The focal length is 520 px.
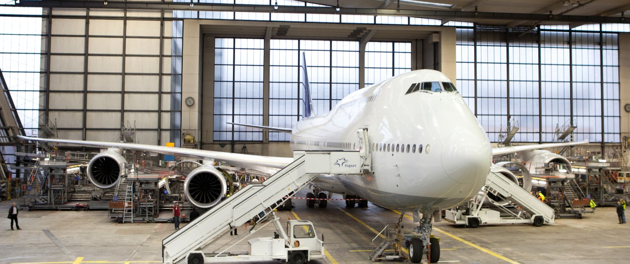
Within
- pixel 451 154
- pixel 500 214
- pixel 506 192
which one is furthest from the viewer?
pixel 500 214

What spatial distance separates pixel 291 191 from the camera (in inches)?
539

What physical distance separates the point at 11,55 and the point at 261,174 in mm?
22578

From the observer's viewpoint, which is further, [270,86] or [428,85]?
[270,86]

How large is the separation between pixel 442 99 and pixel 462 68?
33.8 m

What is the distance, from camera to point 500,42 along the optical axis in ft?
151

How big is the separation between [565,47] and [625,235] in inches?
1237

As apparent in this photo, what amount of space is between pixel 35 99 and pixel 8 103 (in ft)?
6.24

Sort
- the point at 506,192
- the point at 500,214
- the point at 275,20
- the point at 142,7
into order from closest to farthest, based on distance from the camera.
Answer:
the point at 506,192
the point at 500,214
the point at 142,7
the point at 275,20

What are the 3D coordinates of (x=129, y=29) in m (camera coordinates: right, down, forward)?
(-13.96, -7.73, 39.06)

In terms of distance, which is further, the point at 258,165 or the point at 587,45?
the point at 587,45

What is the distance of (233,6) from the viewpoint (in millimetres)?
32156

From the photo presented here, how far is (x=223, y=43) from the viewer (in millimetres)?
45406

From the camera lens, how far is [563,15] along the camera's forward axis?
3834 centimetres

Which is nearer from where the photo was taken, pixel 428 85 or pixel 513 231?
pixel 428 85

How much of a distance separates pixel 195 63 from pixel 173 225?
20877 mm

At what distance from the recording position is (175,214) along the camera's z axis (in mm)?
19875

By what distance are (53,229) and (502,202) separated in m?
19.4

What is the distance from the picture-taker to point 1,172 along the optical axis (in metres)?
33.6

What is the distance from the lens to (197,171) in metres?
20.3

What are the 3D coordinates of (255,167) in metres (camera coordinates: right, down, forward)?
(-2.68, 1.60, 23.50)

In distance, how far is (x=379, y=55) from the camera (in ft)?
153

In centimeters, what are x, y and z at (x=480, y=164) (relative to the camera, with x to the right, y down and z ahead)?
(357, 70, 1121)
